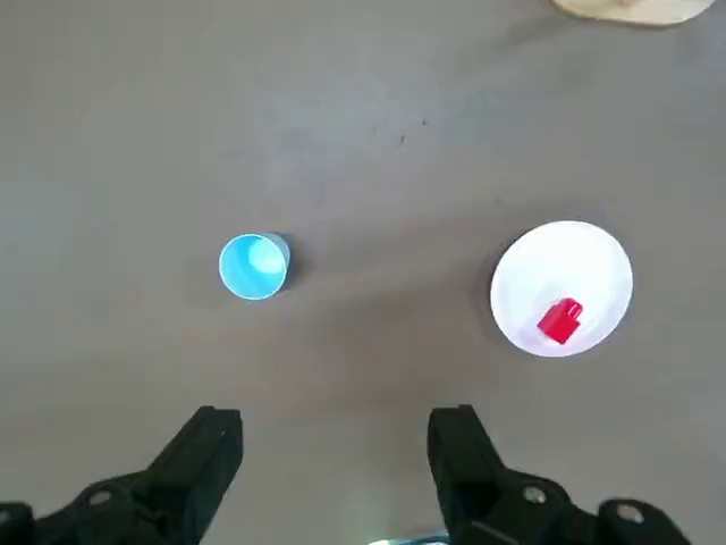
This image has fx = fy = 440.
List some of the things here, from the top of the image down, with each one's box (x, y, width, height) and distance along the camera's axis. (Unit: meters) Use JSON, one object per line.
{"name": "white plate", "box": [490, 221, 143, 136], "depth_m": 0.566}
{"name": "blue cup", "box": [219, 233, 71, 68], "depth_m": 0.571}
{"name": "red block", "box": [538, 297, 45, 48], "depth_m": 0.575}

